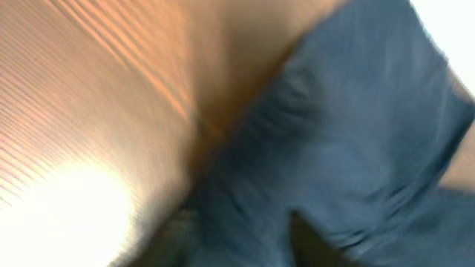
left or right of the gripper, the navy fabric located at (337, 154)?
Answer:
right
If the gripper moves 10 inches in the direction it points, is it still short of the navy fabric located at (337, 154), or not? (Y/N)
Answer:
N
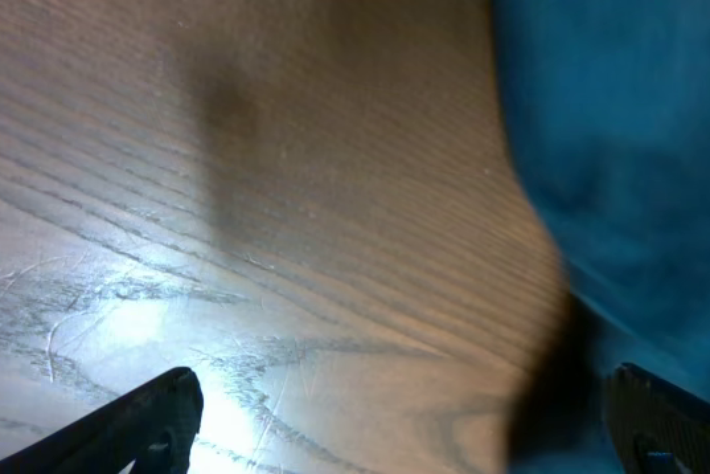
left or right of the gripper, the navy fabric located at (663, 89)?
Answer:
right
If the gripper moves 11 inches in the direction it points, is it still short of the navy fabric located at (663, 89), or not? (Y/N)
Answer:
N
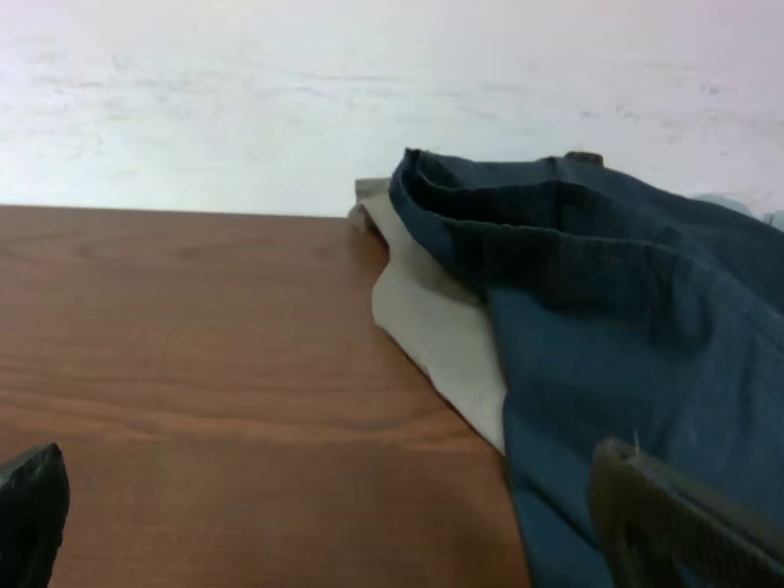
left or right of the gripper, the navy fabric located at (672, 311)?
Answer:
right
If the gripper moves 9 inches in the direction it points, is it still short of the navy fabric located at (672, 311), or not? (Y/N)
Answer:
N
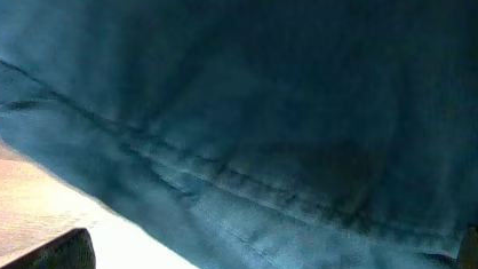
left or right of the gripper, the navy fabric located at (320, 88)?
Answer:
right
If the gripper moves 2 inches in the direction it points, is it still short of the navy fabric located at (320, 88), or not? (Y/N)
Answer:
N
